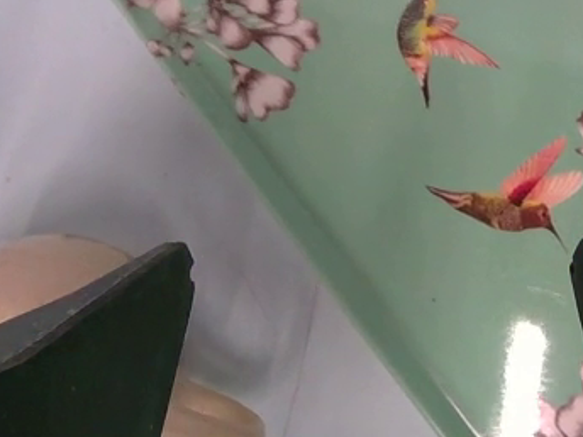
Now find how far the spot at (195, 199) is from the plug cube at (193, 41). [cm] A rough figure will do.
plug cube not visible
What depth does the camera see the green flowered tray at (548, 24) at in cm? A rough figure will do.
30
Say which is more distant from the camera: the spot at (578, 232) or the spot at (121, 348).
spot at (578, 232)
